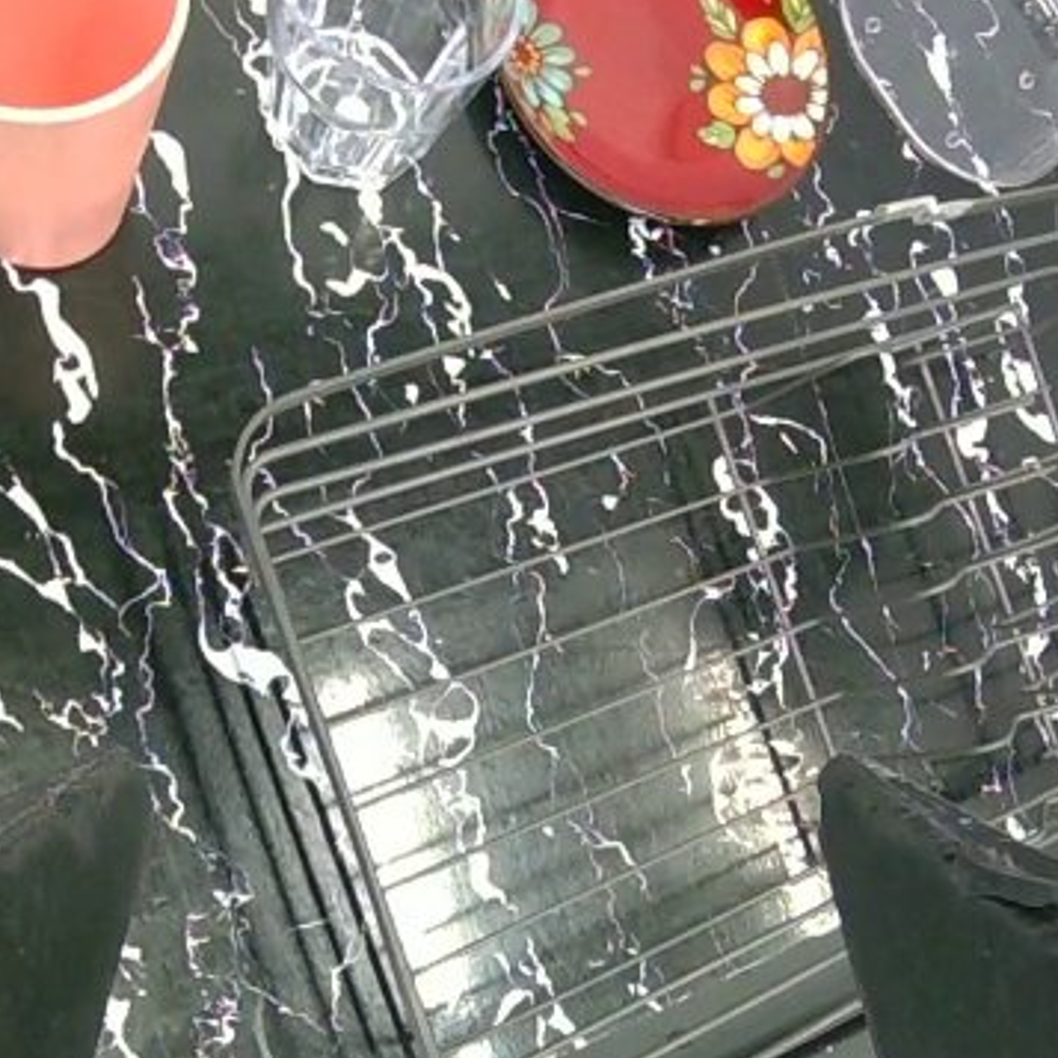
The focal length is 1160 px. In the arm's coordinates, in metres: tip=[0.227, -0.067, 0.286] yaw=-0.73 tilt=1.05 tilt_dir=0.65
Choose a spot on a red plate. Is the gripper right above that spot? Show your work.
Red plate: at (665, 69)
Where the gripper would land: (240, 777)
Error right in the image ~ 0.163 m
Error up in the image ~ 0.303 m
Image right, in the arm's axes = (cos(yaw), sin(yaw)) = (cos(-0.73), sin(-0.73)) = (0.745, -0.667)
Image up, in the arm's axes = (-sin(yaw), cos(yaw)) = (0.667, 0.745)
Move = error right * image right + error up * image up = 0.163 * (0.745, -0.667) + 0.303 * (0.667, 0.745) = (0.324, 0.117) m
Target = tip + move = (0.227, -0.067) + (0.324, 0.117) = (0.551, 0.050) m
Distance to move = sqrt(0.324**2 + 0.117**2) = 0.344 m
Lined up (within 0.02 m)? 0.344 >= 0.02, so no
